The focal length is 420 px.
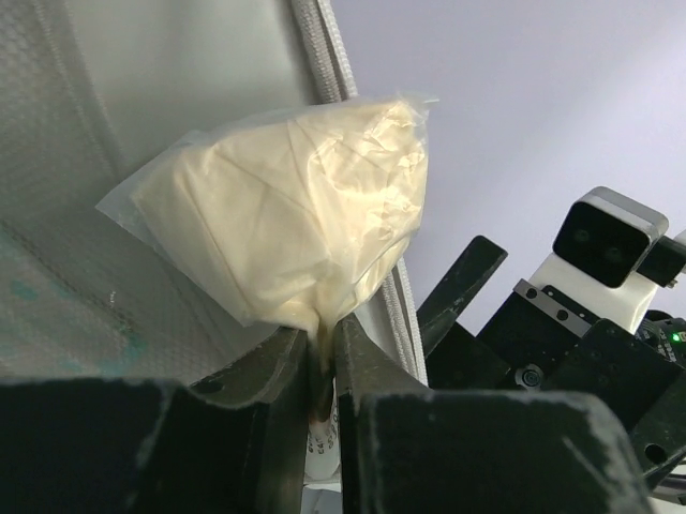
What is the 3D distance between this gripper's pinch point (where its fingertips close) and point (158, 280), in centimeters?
9.0

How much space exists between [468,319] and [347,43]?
0.443 meters

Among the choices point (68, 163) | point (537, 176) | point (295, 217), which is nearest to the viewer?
point (295, 217)

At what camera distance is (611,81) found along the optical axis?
0.485 metres

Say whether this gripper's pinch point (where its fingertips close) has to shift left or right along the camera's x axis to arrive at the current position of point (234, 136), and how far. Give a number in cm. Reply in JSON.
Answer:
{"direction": "left", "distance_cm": 2.6}

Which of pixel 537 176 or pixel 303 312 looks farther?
pixel 537 176

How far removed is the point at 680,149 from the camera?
19.93 inches

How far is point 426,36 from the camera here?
1.641 feet

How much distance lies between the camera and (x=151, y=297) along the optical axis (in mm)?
197

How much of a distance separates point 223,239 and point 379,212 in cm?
4.8

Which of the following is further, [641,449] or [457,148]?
[457,148]

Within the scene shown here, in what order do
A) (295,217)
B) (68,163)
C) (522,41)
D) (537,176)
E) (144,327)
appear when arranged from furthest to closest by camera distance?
(537,176)
(522,41)
(144,327)
(68,163)
(295,217)

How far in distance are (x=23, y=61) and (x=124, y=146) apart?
0.041 m

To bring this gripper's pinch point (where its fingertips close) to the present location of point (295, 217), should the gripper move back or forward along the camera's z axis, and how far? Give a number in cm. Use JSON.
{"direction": "back", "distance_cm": 3.0}

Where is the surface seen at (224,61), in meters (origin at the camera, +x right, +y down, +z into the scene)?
(-0.040, -0.067, 0.141)

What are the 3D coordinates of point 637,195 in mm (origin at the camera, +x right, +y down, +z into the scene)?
(389, -85, 545)

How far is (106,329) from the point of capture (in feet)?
0.670

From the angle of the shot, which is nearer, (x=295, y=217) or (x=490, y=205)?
(x=295, y=217)

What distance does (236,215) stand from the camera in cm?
12.1

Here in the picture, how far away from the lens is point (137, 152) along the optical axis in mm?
164

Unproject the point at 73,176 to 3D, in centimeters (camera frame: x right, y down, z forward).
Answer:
(-10.8, -3.4, 16.8)

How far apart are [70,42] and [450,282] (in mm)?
202

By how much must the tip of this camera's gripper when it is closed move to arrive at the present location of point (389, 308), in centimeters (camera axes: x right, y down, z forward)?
(2.5, 0.1, 1.3)

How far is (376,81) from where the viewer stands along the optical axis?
0.536m

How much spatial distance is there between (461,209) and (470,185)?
0.036 meters

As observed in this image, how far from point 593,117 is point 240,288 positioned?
0.544m

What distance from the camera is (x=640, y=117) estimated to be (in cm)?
49.7
